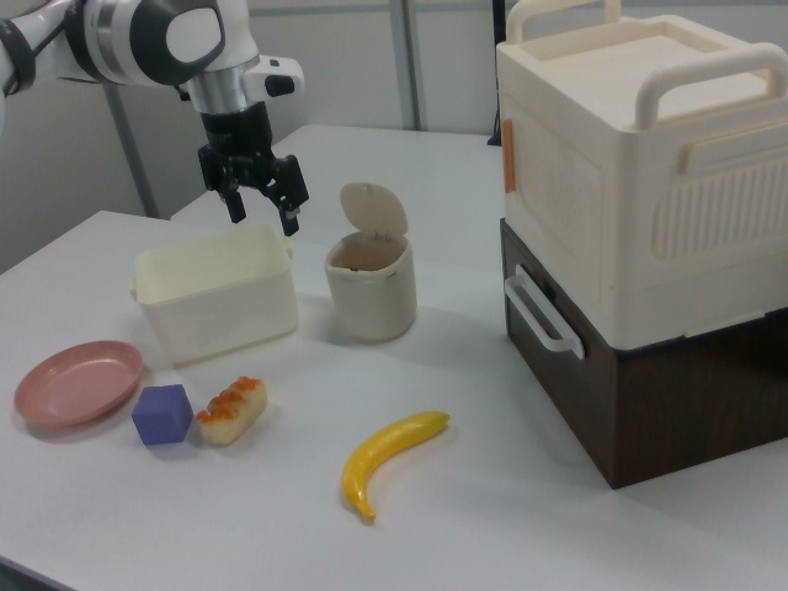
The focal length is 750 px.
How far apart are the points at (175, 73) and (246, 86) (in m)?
0.104
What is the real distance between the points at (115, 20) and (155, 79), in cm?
6.2
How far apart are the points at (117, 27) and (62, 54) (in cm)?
8.8
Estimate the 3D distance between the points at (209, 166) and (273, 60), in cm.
16.5
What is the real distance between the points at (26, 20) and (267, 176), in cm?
29.3
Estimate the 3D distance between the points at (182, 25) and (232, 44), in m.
0.087
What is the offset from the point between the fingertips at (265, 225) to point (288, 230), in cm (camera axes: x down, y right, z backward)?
0.9, 3.5, 3.6
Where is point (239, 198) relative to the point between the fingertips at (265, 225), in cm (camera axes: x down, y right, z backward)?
-3.6, -3.6, -1.2
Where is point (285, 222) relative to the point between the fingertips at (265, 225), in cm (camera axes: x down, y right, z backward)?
0.0, 3.2, 4.5
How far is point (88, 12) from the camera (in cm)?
71.7
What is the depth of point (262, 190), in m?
0.892
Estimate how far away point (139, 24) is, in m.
0.691
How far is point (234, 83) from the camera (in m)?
0.810
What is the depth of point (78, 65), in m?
0.751
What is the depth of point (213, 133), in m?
0.852
